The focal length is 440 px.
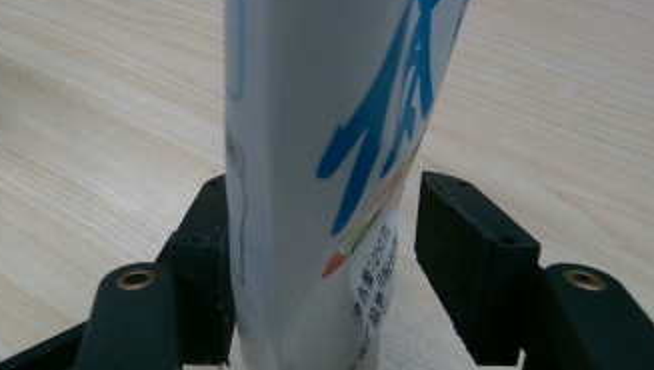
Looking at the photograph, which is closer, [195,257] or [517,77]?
[195,257]

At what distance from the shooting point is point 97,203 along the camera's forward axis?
0.167m

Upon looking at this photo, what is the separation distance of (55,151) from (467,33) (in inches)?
9.71

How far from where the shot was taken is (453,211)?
8.7 cm

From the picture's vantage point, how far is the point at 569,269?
0.073m

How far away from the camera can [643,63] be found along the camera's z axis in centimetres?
28.9

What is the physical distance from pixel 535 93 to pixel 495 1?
10.5 centimetres

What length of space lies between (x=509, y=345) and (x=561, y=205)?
142 mm

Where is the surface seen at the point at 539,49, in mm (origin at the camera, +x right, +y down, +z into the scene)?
(134, -87, 284)

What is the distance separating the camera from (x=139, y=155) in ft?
0.604

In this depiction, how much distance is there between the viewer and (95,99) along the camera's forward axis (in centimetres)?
20.1

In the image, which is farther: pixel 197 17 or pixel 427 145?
pixel 197 17

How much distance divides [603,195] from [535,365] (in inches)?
6.53

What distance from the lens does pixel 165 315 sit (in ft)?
0.196

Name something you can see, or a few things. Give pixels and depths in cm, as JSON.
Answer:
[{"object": "tube", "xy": [335, 139], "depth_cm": 5.0}]

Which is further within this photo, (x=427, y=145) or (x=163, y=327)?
(x=427, y=145)

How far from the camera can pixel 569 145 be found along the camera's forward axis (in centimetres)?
22.7

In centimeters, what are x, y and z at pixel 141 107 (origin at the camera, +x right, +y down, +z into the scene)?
(-9.0, -3.7, 20.2)
